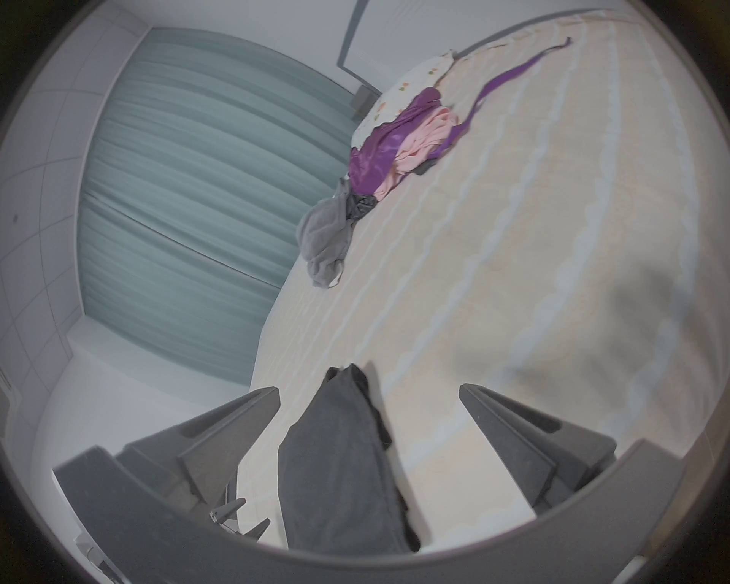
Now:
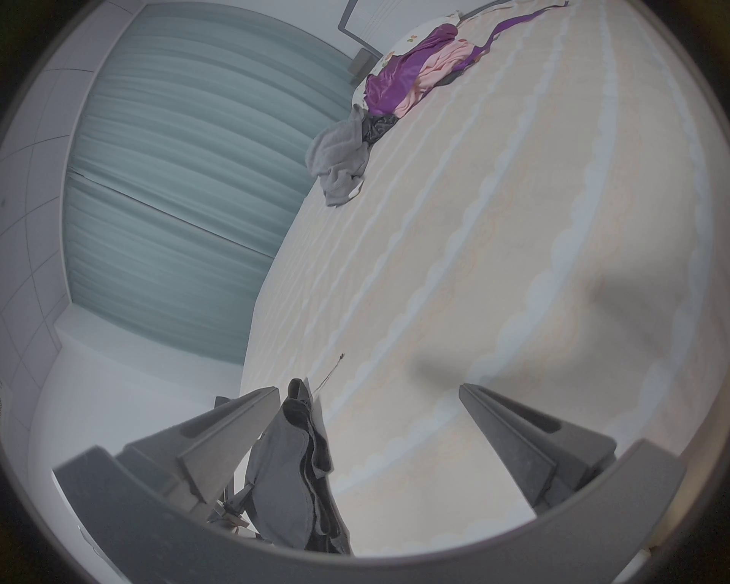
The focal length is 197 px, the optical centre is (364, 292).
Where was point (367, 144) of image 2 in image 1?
[351, 222]
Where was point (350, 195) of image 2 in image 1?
[331, 285]
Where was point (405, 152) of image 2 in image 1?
[371, 264]
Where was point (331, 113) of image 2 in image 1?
[333, 150]
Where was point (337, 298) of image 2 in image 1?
[313, 388]
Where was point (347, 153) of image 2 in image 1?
[331, 236]
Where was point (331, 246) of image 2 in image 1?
[315, 329]
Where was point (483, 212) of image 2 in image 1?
[393, 387]
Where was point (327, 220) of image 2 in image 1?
[315, 297]
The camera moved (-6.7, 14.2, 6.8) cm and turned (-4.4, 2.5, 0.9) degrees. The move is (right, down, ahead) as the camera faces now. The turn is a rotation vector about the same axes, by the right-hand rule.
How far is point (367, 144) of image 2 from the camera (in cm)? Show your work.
Match in image 1: (351, 222)
Lens distortion: too large to triangulate
Estimated depth ≈ 41.6 cm
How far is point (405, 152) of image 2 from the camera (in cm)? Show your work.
Match in image 1: (371, 264)
Lens distortion: too large to triangulate
Estimated depth ≈ 26.1 cm
